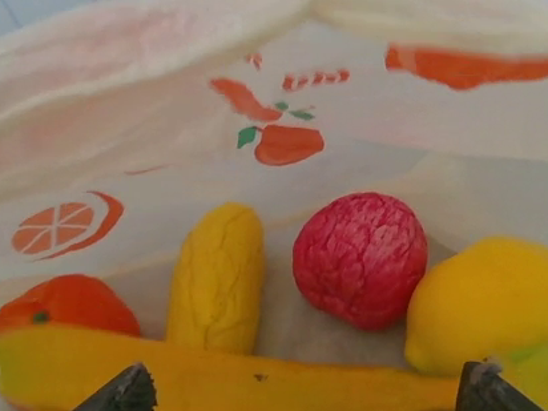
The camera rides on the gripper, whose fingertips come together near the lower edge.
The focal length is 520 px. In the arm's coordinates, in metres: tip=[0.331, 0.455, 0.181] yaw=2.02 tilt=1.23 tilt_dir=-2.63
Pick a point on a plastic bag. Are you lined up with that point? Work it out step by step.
Plastic bag: pixel (488, 169)
Where the gripper would land if lowered straight down: below the image
Gap right in the image ≈ 0.096 m
Gap up in the image ≈ 0.217 m
Image right, in the arm's axes = (cos(yaw), sin(yaw)) = (cos(2.02), sin(2.02)) = (-0.434, 0.901)
Image up, in the arm's axes = (-sin(yaw), cos(yaw)) = (-0.901, -0.434)
Move = gap right × image right + gap up × image up = 0.096 × (-0.434, 0.901) + 0.217 × (-0.901, -0.434) = (-0.237, -0.008) m
Target = tip + move = (0.331, 0.455) + (-0.237, -0.008) = (0.094, 0.447) m
Distance to move = √((-0.237)² + (-0.008)²) = 0.237 m
Lined up (within 0.02 m)? 0.237 ≥ 0.02, so no
